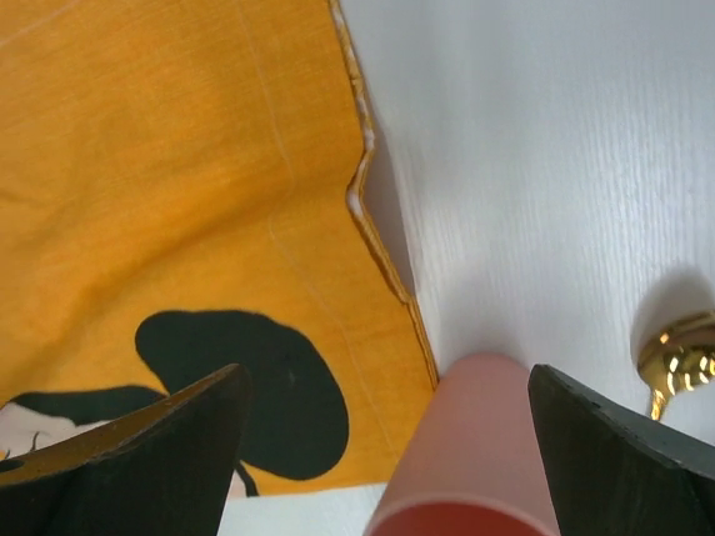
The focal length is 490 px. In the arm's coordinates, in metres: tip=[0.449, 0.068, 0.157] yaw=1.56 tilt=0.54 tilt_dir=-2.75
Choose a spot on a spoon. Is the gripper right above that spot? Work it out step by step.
Spoon: pixel (679, 361)
Going straight down, the gripper lands at: (447, 253)
Error right in the image: about 0.121 m
Error up in the image: about -0.042 m
Image right, in the arm's axes = (cos(yaw), sin(yaw)) = (cos(1.56), sin(1.56)) = (0.011, 1.000)
Image up, in the arm's axes = (-sin(yaw), cos(yaw)) = (-1.000, 0.011)
Move = error right * image right + error up * image up = 0.121 * (0.011, 1.000) + (-0.042) * (-1.000, 0.011) = (0.043, 0.121) m
Target = tip + move = (0.449, 0.068) + (0.043, 0.121) = (0.492, 0.189) m
Length of the move = sqrt(0.043^2 + 0.121^2) = 0.128 m
Lined up (within 0.02 m)? 0.128 >= 0.02, so no
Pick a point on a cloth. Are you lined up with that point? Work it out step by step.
Cloth: pixel (188, 140)
Going straight down, the gripper lands at: (447, 253)
Error right in the image: about -0.147 m
Error up in the image: about 0.056 m
Image right, in the arm's axes = (cos(yaw), sin(yaw)) = (cos(1.56), sin(1.56)) = (0.011, 1.000)
Image up, in the arm's axes = (-sin(yaw), cos(yaw)) = (-1.000, 0.011)
Move = error right * image right + error up * image up = -0.147 * (0.011, 1.000) + 0.056 * (-1.000, 0.011) = (-0.058, -0.146) m
Target = tip + move = (0.449, 0.068) + (-0.058, -0.146) = (0.391, -0.078) m
Length of the move = sqrt((-0.058)^2 + (-0.146)^2) = 0.157 m
Lined up (within 0.02 m)? 0.157 >= 0.02, so no
